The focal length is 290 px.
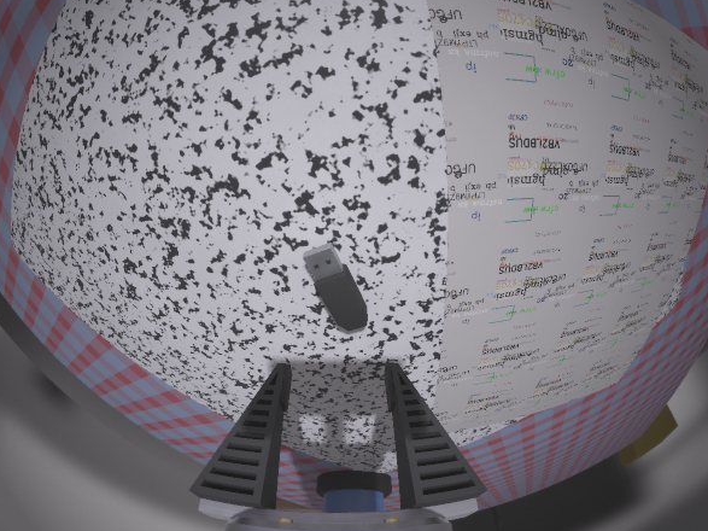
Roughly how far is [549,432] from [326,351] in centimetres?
29.1

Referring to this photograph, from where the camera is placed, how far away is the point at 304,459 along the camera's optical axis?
0.24 meters

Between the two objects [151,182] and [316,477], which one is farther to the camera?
[316,477]

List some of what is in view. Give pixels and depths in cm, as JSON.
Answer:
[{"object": "plug", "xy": [337, 287], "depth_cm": 11.6}]

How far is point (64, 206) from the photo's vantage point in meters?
0.10

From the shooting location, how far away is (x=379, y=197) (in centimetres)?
10.5

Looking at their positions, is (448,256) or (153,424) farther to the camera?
(153,424)

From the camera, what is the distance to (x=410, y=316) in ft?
0.45

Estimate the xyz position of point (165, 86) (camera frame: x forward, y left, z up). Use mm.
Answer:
(78, 69, 68)

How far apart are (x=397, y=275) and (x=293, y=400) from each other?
117 millimetres

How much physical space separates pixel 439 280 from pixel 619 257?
11.4cm

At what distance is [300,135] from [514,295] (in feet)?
0.39

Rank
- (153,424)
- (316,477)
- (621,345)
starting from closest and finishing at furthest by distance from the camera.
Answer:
(621,345), (153,424), (316,477)

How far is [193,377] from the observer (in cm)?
16.9

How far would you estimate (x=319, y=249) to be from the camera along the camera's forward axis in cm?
11.1

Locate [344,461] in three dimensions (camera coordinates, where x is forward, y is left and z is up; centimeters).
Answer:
(24.3, 0.8, -19.3)

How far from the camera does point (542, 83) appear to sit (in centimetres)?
7.8

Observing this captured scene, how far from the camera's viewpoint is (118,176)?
0.10 meters
